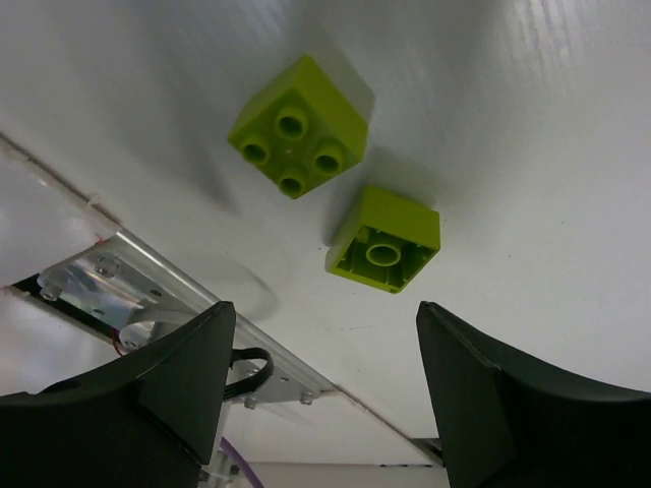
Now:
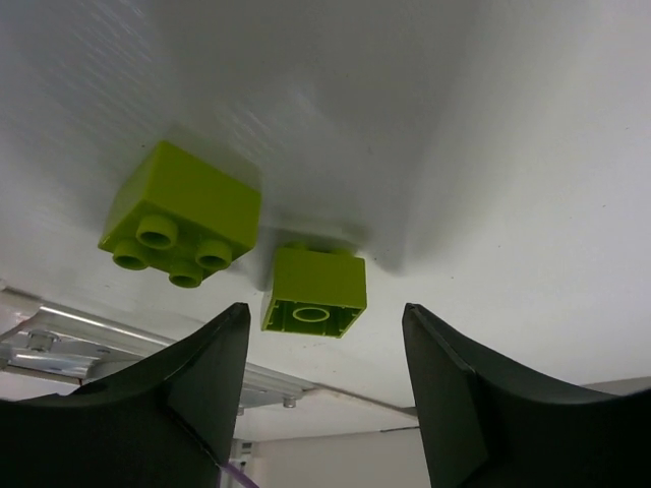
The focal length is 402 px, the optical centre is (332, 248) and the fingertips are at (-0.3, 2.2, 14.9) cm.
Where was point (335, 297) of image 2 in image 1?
[413, 233]
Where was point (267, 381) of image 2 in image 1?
[290, 368]
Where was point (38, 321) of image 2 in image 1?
[110, 245]
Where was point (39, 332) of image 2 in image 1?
[108, 256]
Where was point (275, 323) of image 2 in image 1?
[346, 260]
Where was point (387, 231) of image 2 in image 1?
[462, 190]
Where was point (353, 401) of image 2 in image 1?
[367, 414]
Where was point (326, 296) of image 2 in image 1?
[404, 230]
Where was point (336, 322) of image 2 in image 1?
[400, 271]
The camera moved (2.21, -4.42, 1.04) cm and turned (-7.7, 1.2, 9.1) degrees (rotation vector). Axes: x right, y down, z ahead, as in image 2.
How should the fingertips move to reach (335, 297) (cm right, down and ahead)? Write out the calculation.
Same point in image 1: (413, 233)
Lens distortion: small
Corrected for the turn = (413, 233) rotated by (7.7, -1.2, -9.1) degrees = (398, 166)
Shift in y = 166 - 297 = -131 px
Pixels from centre = 166 - 248 = -82 px
Depth = (focal length · move down - pixels from centre · move ahead) / shift = (402 · (-4.42) - (-82) · 1.04) / (-131) = (-1776.84 - (-85.28)) / (-131) = -1691.56 / (-131) = 12.9 cm
Right of the camera = (x - centre x) · depth / focal length = (335 - 332) · 12.9 / 402 = 0.1 cm
Down from the camera = (y - centre y) · depth / focal length = (297 - 248) · 12.9 / 402 = 1.6 cm
From the fingertips = (right, down, depth) - fingertips = (0.1, 1.6, 12.9) - (-0.3, 2.2, 14.9) = (0.4, -0.6, -2.0) cm
Between the fingers? no
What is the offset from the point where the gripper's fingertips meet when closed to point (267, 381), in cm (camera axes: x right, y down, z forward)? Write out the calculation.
Same point in image 1: (290, 368)
Lens distortion: small
Corrected for the turn = (290, 368) rotated by (7.7, -1.2, -9.1) degrees = (298, 317)
Shift in y = 317 - 381 = -64 px
Pixels from centre = 317 - 248 = 69 px
Depth = (focal length · move down - pixels from centre · move ahead) / shift = (402 · (-4.42) - 69 · 1.04) / (-64) = (-1776.84 - 71.76) / (-64) = -1848.6 / (-64) = 28.9 cm
Right of the camera = (x - centre x) · depth / focal length = (267 - 332) · 28.9 / 402 = -4.7 cm
Down from the camera = (y - centre y) · depth / focal length = (381 - 248) · 28.9 / 402 = 9.6 cm
From the fingertips = (right, down, depth) - fingertips = (-4.7, 9.6, 28.9) - (-0.3, 2.2, 14.9) = (-4.4, 7.4, 14.0) cm
Between the fingers? no
